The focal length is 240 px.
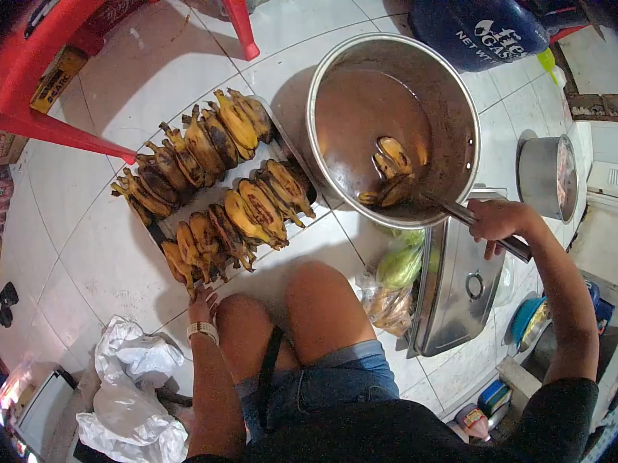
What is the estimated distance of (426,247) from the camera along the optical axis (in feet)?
1.705

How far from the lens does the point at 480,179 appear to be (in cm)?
60.0

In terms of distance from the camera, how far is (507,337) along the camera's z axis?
2.653ft

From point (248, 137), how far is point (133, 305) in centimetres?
55.9

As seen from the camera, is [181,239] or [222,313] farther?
[222,313]

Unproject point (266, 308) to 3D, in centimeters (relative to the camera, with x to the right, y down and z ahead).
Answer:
(-9.2, 16.7, 49.2)

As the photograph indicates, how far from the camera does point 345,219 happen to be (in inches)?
22.02

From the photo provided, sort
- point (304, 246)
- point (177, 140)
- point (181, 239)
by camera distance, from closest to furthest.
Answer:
point (177, 140), point (181, 239), point (304, 246)

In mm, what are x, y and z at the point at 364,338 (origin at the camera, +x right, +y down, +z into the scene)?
(104, 200, 405)

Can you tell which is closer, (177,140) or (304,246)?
(177,140)

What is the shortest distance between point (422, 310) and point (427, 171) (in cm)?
35.9

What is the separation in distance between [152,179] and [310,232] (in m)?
0.367

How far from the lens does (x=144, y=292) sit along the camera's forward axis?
518 mm

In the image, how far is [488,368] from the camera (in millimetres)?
849

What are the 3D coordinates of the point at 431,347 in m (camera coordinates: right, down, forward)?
(0.353, 0.335, 0.561)

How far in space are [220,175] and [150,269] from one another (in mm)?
330

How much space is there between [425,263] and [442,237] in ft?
0.263

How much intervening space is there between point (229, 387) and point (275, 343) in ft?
0.488

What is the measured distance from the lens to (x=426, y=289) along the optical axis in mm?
543

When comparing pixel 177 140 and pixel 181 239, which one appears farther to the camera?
pixel 181 239

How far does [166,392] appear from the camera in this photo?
611mm

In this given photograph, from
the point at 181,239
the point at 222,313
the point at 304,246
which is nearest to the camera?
the point at 181,239

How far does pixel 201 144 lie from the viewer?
1.201 ft
